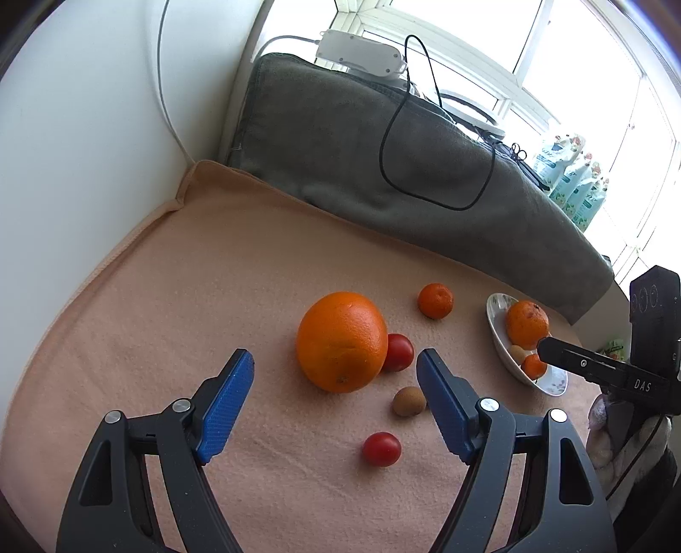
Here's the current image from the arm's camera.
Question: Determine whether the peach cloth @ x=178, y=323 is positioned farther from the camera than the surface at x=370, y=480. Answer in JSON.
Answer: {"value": true}

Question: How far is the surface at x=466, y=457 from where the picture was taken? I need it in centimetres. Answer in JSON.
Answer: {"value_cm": 5.7}

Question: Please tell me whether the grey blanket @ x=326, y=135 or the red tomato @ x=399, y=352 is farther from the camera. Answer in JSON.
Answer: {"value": "grey blanket"}

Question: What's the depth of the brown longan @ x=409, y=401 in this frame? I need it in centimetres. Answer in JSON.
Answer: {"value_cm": 17.3}

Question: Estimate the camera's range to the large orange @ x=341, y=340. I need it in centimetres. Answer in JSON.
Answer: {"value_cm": 15.2}

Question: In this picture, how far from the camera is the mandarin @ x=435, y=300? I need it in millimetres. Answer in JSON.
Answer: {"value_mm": 268}

